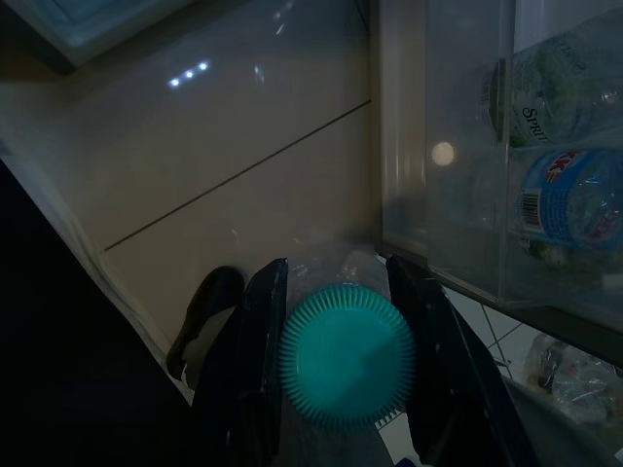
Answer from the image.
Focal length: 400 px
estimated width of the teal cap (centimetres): 2.7
